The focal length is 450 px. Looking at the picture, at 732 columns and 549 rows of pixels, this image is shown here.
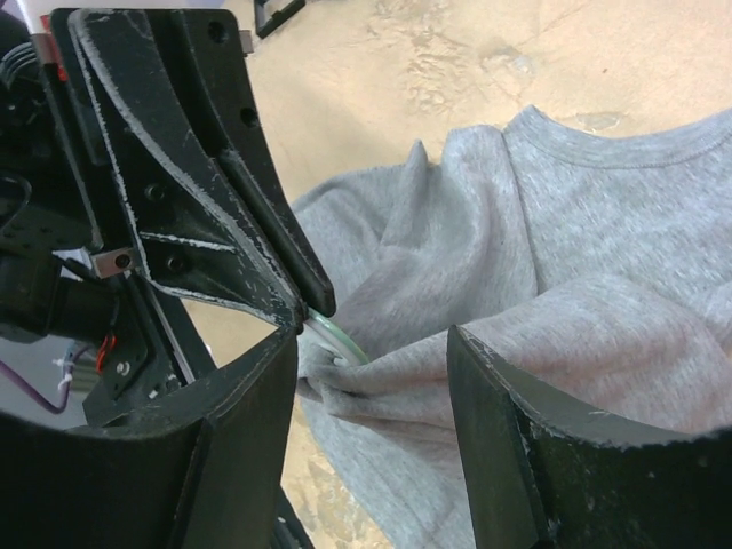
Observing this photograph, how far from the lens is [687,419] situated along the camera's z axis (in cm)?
18.9

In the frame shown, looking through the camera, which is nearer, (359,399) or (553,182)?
(359,399)

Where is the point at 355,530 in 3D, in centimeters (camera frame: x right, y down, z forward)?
(-1.3, 15.9, 28.5)

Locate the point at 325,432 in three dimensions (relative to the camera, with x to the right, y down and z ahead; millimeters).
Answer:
(-35, 107, 317)

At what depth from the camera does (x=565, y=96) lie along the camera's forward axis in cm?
29.6

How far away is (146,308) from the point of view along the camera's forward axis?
0.48 meters

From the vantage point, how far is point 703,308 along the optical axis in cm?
21.1

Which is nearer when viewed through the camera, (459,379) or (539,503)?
(539,503)

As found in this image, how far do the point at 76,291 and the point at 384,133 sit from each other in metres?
0.35

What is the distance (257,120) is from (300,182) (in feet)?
0.81

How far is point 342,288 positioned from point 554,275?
154 millimetres

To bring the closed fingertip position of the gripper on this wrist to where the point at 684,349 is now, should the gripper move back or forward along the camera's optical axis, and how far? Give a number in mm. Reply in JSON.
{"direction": "forward", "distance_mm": 44}

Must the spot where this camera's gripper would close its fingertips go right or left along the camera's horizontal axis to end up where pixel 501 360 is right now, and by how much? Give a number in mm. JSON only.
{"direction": "right", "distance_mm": 32}

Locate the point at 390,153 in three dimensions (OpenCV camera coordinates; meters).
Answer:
(0.012, -0.103, 0.365)

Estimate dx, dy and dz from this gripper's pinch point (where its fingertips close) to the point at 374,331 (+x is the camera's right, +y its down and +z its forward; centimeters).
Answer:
(0.1, 0.6, 6.6)

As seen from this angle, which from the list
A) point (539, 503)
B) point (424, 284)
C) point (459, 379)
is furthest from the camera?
point (424, 284)

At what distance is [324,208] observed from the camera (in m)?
0.38

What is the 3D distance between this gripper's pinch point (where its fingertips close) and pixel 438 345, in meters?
0.03

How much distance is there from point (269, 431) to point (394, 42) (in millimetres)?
390

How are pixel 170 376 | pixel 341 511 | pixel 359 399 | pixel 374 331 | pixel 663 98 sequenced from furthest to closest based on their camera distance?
pixel 170 376, pixel 341 511, pixel 663 98, pixel 374 331, pixel 359 399

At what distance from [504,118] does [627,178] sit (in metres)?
0.10

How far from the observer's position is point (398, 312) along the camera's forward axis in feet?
0.73

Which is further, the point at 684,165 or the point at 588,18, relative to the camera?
the point at 588,18

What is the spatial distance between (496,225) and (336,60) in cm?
26.6

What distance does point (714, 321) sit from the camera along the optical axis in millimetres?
206

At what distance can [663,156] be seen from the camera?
0.25m

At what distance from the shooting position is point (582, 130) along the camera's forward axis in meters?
0.28
